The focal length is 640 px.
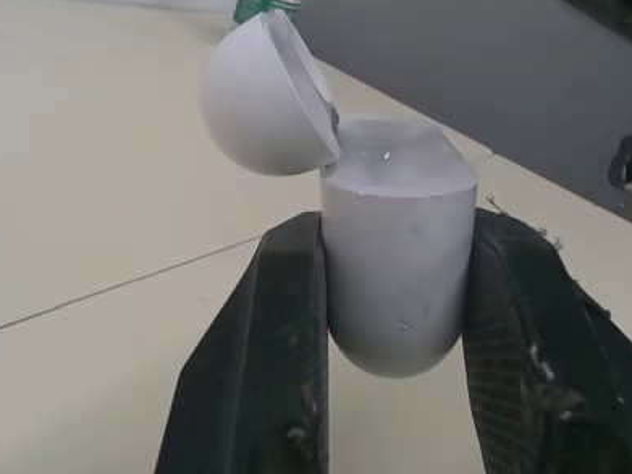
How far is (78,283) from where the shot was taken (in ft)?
0.843

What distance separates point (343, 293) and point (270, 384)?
2.2 cm

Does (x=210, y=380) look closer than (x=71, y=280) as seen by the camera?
Yes

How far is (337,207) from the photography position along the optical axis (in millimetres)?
80

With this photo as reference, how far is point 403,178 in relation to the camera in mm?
79

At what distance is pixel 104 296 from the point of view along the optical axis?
0.839ft

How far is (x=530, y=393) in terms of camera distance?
64mm

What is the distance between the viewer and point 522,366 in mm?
65

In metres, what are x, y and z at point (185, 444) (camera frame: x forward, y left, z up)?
(0.062, 0.012, -0.019)

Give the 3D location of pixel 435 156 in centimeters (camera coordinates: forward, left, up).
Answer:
(8.4, -1.6, 1.1)

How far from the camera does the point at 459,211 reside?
0.258ft

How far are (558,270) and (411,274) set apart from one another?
0.017m

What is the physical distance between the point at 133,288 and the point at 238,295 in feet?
0.660

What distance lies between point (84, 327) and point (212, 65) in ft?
0.598

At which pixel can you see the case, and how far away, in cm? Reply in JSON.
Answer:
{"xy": [393, 261], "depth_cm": 7.8}

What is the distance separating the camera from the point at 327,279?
0.281 ft

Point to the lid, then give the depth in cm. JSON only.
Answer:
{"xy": [262, 97], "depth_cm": 7.6}

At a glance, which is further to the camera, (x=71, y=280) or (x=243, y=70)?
(x=71, y=280)
